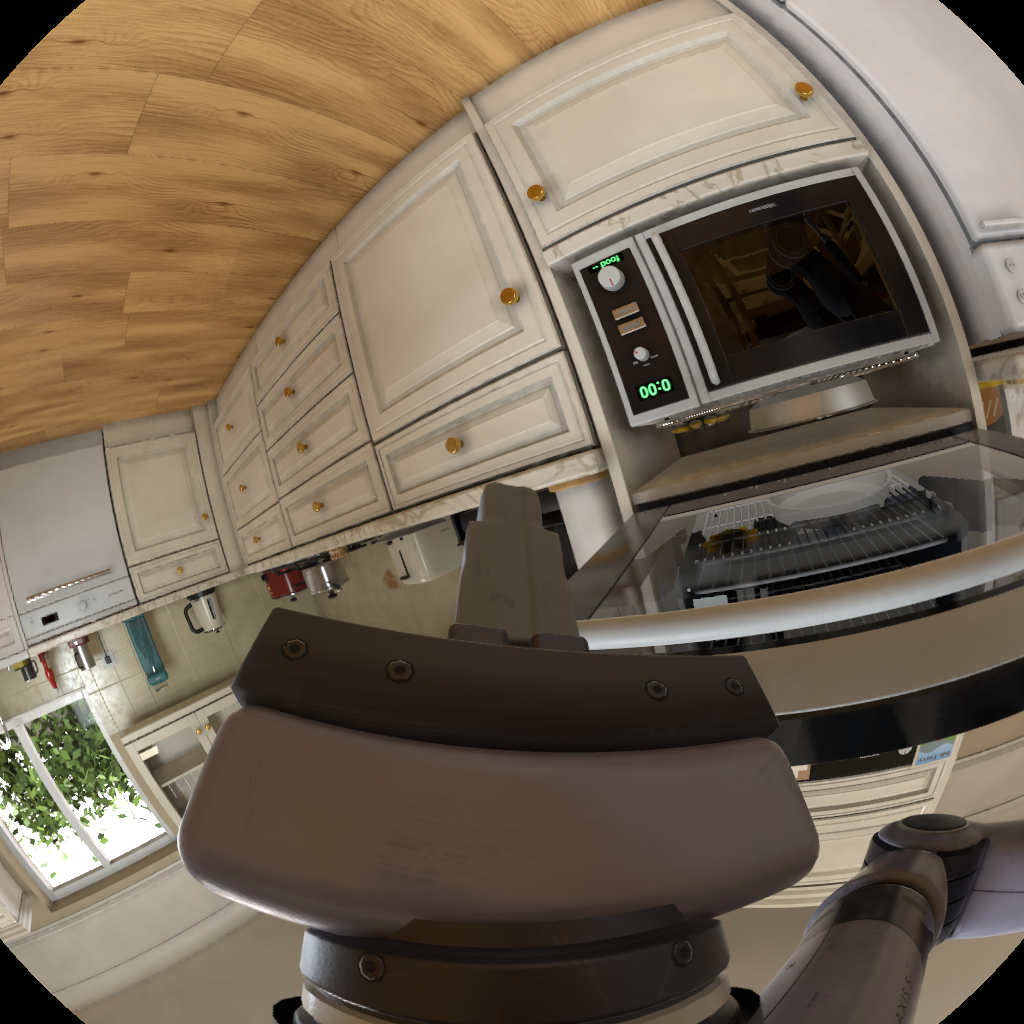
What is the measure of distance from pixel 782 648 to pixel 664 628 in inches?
2.76

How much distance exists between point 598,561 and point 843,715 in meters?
0.314

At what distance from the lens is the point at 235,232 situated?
2.229ft

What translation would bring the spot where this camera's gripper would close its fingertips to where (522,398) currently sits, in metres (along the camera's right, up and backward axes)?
(0.020, 0.190, -0.495)

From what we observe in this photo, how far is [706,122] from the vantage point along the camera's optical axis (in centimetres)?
34.9

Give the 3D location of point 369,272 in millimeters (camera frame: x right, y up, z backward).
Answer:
(-325, 546, -764)

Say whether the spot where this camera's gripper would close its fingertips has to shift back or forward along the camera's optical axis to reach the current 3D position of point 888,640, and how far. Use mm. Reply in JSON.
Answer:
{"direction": "back", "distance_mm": 38}

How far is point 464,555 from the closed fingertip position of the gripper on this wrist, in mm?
48

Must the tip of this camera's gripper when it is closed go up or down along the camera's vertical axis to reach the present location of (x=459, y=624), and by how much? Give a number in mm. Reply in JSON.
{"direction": "down", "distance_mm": 21}

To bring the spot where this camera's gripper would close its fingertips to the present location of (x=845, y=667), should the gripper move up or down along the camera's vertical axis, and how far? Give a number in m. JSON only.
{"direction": "down", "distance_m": 0.064}

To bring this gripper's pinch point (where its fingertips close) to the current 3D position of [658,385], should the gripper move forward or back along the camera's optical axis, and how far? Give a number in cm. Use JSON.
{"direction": "forward", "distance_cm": 36.9}

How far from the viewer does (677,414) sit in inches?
21.91

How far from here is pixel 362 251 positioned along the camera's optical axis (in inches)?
30.33

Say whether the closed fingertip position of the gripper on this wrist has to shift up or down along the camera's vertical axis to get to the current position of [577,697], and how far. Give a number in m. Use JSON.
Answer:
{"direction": "down", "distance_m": 0.028}

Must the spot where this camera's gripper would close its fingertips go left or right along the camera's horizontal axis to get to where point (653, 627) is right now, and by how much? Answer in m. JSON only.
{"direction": "right", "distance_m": 0.060}

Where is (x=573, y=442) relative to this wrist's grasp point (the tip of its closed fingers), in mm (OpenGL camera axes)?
(98, 110, -461)

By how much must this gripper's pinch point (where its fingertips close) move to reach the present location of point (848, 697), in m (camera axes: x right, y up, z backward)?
(0.131, -0.069, 0.050)

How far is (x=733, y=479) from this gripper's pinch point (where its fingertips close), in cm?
48.3

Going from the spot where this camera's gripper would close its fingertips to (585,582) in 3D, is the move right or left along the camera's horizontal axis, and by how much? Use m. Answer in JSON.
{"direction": "right", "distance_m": 0.070}

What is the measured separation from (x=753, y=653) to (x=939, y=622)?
9.9cm
